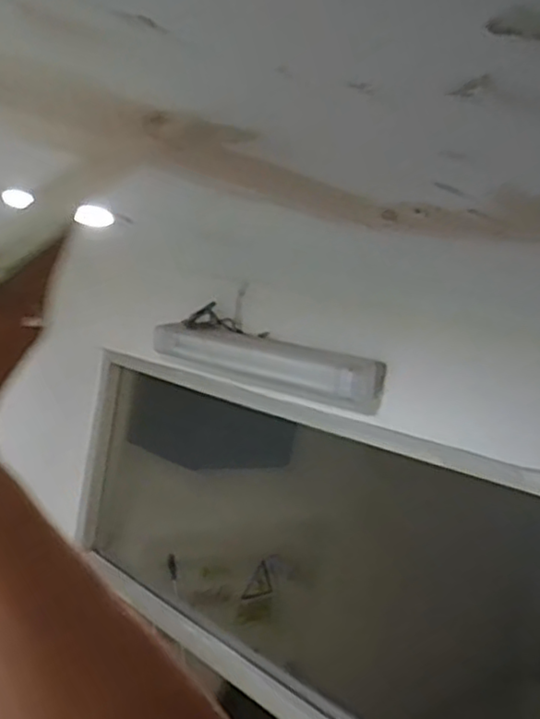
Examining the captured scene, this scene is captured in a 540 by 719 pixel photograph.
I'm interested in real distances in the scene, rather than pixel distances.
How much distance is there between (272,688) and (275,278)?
908 mm

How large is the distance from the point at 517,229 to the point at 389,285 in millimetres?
711

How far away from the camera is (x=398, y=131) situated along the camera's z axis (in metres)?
0.338

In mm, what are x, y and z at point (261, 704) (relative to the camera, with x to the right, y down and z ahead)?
(-20, 766, 1496)

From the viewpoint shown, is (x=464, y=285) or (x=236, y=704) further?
(x=236, y=704)

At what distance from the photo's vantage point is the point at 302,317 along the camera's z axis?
4.816 ft

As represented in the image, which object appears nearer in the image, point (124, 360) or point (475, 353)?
point (475, 353)

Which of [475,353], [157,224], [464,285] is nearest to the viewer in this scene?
[464,285]

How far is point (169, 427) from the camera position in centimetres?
263.5

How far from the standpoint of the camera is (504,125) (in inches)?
11.54

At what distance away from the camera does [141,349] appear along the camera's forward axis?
184.9cm

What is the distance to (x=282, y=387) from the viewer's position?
1.499 m

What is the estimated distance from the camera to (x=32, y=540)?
336mm

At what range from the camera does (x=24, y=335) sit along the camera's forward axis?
0.343 meters

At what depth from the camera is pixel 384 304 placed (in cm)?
123.0

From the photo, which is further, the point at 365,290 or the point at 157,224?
the point at 157,224

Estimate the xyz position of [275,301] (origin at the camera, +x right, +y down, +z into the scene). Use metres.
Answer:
(0.008, -0.124, 1.510)

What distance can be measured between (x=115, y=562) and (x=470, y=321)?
4.328ft

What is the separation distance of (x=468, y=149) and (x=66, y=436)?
1.730 m

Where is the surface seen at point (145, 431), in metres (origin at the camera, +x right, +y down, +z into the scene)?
(-0.492, 0.284, 2.666)

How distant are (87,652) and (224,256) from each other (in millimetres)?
1275

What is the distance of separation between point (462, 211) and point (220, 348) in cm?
113.4

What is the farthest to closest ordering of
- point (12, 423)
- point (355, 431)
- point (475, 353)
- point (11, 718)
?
point (12, 423) > point (355, 431) > point (475, 353) > point (11, 718)
